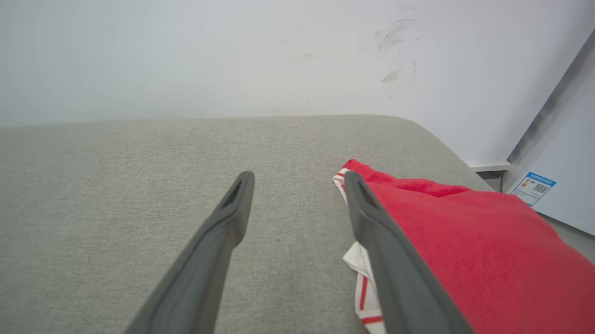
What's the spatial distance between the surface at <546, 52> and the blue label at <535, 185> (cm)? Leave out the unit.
45.3
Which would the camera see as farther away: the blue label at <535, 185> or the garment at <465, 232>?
blue label
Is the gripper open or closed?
It's open.
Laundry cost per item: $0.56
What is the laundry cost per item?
The laundry cost is $0.56 per item.
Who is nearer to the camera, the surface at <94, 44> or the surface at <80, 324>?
surface at <80, 324>
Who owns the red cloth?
Can't tell from the photo.
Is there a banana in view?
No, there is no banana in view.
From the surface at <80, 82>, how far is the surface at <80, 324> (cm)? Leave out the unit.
56.0
